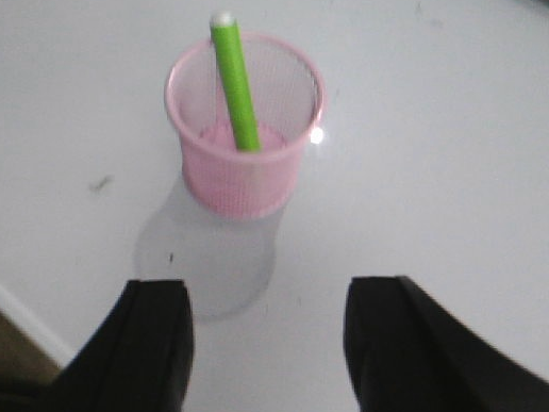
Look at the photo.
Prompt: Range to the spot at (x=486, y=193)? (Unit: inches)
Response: Seen from the camera, the spot at (x=486, y=193) lies at a depth of 15.3 in.

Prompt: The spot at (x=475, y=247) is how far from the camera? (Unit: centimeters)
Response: In this image, the depth of the spot at (x=475, y=247) is roughly 37.2 cm.

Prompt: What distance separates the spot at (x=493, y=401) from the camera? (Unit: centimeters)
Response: From the viewpoint of this photo, the spot at (x=493, y=401) is 7.4 cm away.

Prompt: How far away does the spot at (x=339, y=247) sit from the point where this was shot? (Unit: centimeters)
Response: From where the picture was taken, the spot at (x=339, y=247) is about 36.2 cm away.

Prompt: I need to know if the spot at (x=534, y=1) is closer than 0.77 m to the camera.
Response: Yes

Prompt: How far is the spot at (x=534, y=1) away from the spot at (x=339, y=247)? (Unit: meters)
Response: From the spot at (x=534, y=1) to the spot at (x=339, y=247) it is 0.301 m.

